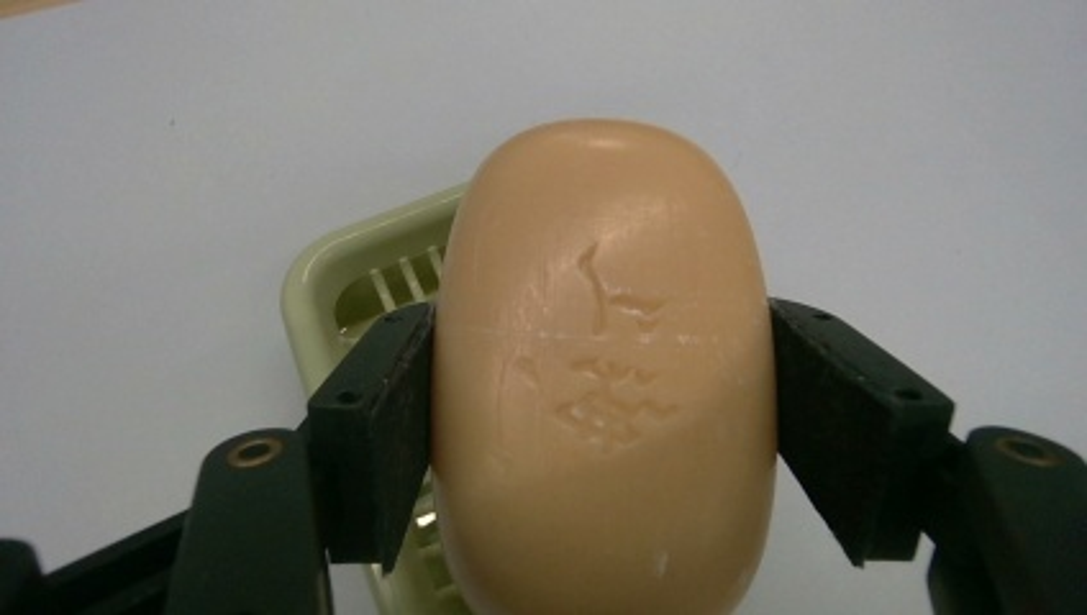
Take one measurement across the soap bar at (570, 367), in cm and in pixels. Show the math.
Physical size ≈ 5.1 cm
Opposite edges: (434, 367), (772, 367)
Size in pixels = 772 - 434 = 338 px
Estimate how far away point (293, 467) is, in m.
0.062
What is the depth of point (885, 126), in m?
0.216
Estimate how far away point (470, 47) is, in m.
0.233
